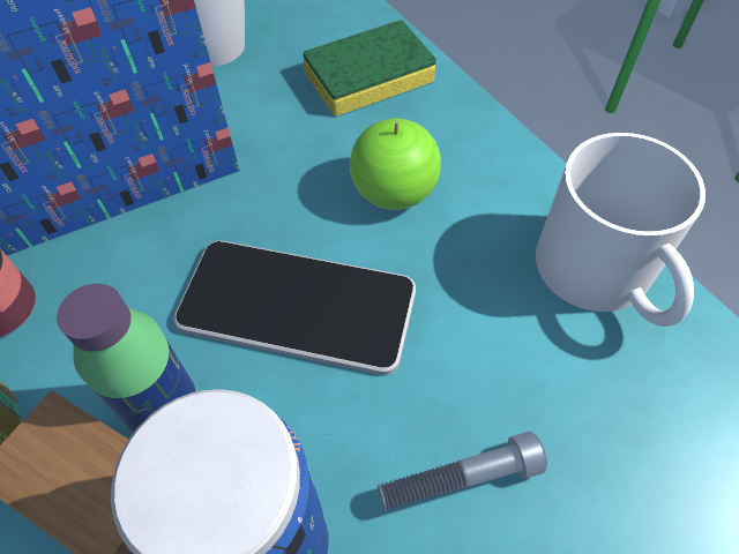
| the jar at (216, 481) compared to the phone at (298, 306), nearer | jar |
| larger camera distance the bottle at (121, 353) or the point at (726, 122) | point at (726, 122) |
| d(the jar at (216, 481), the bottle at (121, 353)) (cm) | 10.3 |
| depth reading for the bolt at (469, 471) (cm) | 35.9 |
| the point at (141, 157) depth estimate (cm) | 45.7 |
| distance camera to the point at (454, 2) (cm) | 203.5 |
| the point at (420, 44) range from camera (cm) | 55.9 |
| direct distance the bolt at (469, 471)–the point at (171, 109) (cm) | 30.9 |
